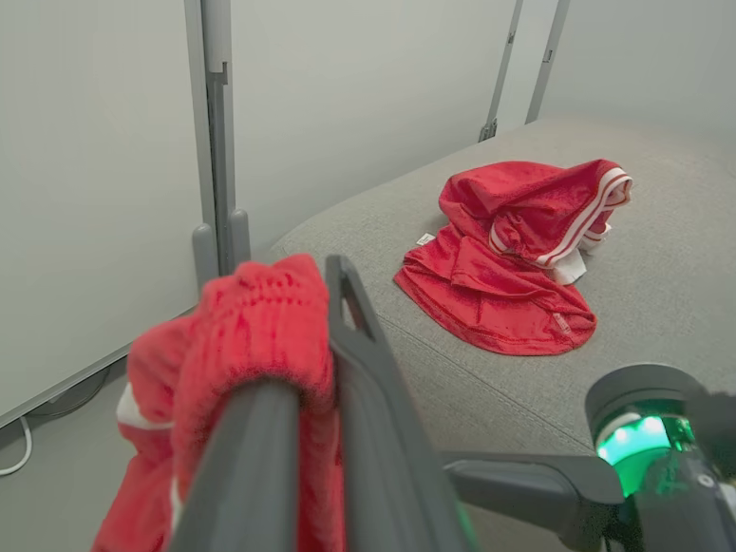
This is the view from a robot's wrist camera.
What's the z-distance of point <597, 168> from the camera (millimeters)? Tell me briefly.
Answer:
Roughly 436 millimeters.
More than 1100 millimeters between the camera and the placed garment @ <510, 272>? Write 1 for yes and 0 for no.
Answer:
0
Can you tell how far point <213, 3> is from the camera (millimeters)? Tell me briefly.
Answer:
I'd estimate 602 millimeters.
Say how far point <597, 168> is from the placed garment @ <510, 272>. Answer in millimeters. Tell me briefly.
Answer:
Roughly 125 millimeters in a straight line.
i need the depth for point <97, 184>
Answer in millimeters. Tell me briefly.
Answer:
About 583 millimeters from the camera.
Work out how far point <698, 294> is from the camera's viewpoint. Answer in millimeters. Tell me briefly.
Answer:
Its depth is about 507 millimeters.
